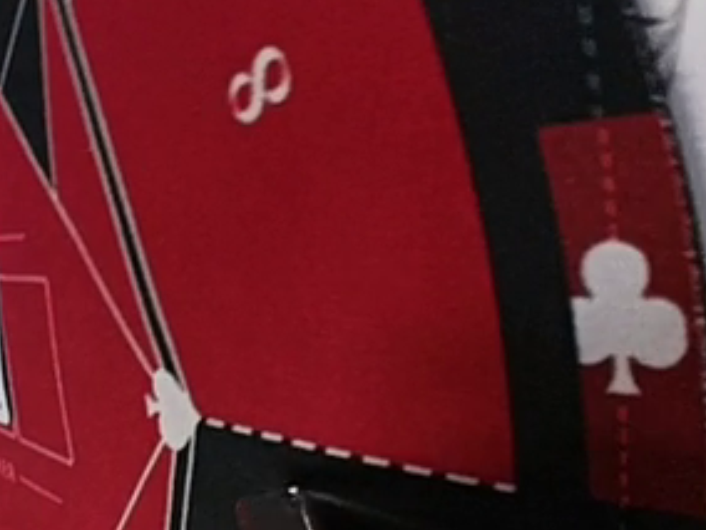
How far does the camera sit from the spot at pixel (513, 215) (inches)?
Approx. 3.7 in.

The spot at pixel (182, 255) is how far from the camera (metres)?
Approx. 0.144 m.

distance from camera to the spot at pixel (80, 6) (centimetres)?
Approx. 16.0 cm.

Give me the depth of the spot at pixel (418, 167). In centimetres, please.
Approx. 10.4 cm.

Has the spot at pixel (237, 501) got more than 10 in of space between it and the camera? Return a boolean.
False

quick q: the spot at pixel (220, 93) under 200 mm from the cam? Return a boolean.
True

